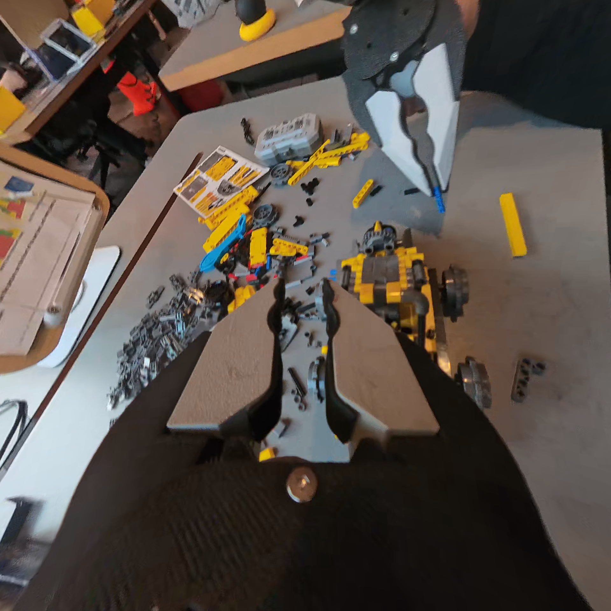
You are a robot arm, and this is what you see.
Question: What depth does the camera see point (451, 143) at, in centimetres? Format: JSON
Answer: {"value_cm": 21.1}

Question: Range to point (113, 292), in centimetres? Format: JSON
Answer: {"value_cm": 42.8}

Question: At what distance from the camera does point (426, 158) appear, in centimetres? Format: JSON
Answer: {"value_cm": 31.0}

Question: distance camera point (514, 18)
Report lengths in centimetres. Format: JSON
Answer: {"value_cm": 23.0}

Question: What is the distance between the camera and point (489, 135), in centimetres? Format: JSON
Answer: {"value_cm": 29.2}

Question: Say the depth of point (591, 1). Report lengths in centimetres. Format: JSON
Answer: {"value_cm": 20.7}

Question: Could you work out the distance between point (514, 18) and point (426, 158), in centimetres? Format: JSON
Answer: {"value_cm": 11.9}

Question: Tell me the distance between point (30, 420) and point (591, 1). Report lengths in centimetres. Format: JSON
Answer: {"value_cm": 76.4}

